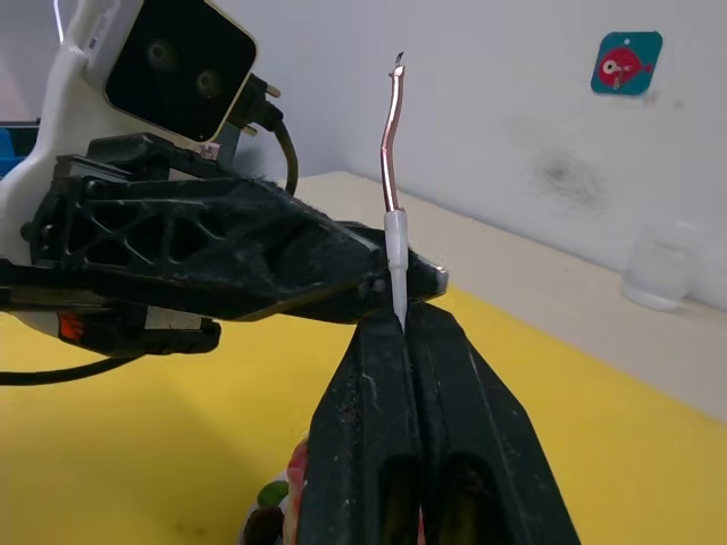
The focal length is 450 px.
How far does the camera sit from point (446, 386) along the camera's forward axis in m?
0.07

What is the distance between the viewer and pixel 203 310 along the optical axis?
0.10 meters

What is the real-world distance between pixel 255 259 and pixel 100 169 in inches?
2.29

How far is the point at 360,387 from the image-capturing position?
0.07 meters

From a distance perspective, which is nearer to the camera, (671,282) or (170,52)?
(170,52)

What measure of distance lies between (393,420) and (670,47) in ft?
2.22

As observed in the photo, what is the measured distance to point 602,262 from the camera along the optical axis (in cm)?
65.2

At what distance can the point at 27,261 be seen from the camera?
0.396ft

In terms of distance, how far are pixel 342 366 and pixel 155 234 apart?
0.188 ft

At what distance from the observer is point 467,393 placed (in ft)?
0.21

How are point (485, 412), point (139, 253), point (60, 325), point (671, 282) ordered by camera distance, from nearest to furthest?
1. point (485, 412)
2. point (139, 253)
3. point (60, 325)
4. point (671, 282)

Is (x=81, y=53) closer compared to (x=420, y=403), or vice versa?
(x=420, y=403)

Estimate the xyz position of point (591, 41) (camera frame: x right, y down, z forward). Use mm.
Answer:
(312, -316, 600)

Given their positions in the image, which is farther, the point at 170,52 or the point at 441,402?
the point at 170,52

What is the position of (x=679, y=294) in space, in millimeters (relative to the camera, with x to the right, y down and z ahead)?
(382, 28, 529)

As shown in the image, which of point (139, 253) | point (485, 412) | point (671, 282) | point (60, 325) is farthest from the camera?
point (671, 282)

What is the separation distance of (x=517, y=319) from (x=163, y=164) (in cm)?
40.6

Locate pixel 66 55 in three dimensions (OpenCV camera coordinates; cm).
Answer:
(-8.5, -6.2, 12.5)

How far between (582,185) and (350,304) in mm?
643

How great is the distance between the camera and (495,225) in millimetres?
767

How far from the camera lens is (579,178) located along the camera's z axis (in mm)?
650

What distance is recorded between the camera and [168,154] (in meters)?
0.12
